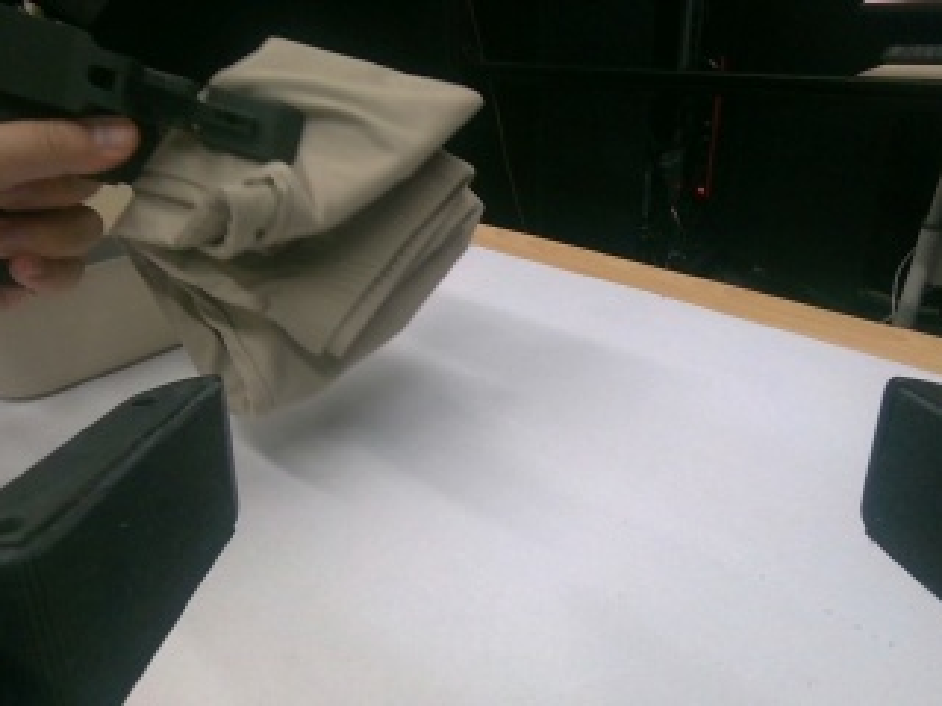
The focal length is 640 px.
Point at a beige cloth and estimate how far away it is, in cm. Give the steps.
Location: (292, 257)
Opposite edges: (188, 351), (411, 76)
Size in pixels = sqrt((411 - 188)^2 + (351 - 76)^2) = 354 px
Real size: about 16.8 cm
Distance from the camera = focal length * real size / size in pixels = 640 * 16.8 / 354 = 30.4 cm
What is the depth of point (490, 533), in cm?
27.5
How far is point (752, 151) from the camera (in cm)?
211.5
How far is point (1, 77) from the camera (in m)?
0.23
